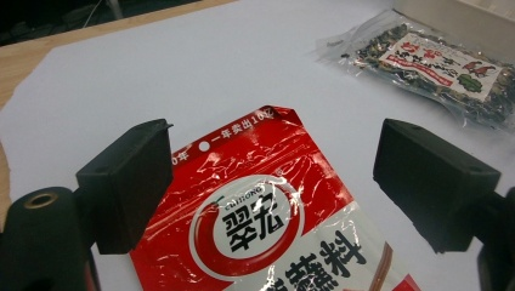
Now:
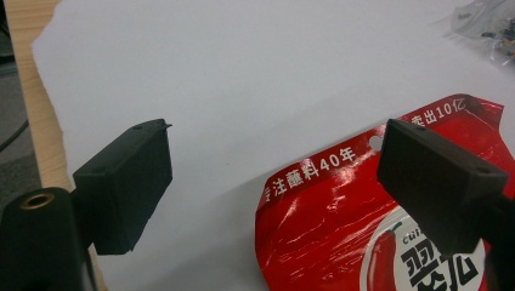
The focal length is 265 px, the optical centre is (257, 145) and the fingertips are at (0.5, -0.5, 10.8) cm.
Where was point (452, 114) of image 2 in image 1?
[264, 120]
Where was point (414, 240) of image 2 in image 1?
[234, 207]
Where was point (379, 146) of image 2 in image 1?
[206, 148]
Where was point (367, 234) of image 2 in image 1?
[196, 205]
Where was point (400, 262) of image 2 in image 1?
[220, 222]
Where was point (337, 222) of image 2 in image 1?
[176, 200]
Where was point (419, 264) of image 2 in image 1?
[236, 222]
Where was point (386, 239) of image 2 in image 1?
[211, 208]
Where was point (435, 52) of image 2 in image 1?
[305, 75]
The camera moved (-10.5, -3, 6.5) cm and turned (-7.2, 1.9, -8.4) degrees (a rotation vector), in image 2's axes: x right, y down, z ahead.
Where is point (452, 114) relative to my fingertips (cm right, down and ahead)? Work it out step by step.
Same point in image 1: (264, 120)
Lens distortion: small
With the camera's turn undone = (264, 120) rotated by (7.2, -1.9, 8.4) degrees = (261, 87)
Disparity in x = 261 − 452 = -191 px
Pixels from centre = 261 − 257 = 4 px
Depth = (focal length × move right − pixels from centre × move ahead) ÷ disparity = (265 × (-10.5) − 4 × 6.5) ÷ (-191) = (-2782.5 − 26) ÷ (-191) = -2808.5 ÷ (-191) = 14.7 cm
Right of the camera ≈ 11.0 cm
Down from the camera ≈ -1.8 cm
Offset = (right, down, depth) − fingertips = (11.0, -1.8, 14.7) − (0.5, -0.5, 10.8) = (10.5, -1.3, 3.9) cm
Between the fingers? no
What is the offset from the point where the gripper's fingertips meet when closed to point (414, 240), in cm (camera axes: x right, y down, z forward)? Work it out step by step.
Same point in image 1: (234, 207)
Lens distortion: small
With the camera's turn undone = (234, 207) rotated by (7.2, -1.9, 8.4) degrees = (219, 168)
Disparity in x = 219 − 414 = -195 px
Pixels from centre = 219 − 257 = -38 px
Depth = (focal length × move right − pixels from centre × move ahead) ÷ disparity = (265 × (-10.5) − (-38) × 6.5) ÷ (-195) = (-2782.5 − (-247)) ÷ (-195) = -2535.5 ÷ (-195) = 13.0 cm
Right of the camera = (x − centre x) × depth ÷ focal length = (414 − 257) × 13.0 ÷ 265 = 7.7 cm
Down from the camera = (y − centre y) × depth ÷ focal length = (240 − 145) × 13.0 ÷ 265 = 4.7 cm
Offset = (right, down, depth) − fingertips = (7.7, 4.7, 13.0) − (0.5, -0.5, 10.8) = (7.2, 5.2, 2.2) cm
Between the fingers? no
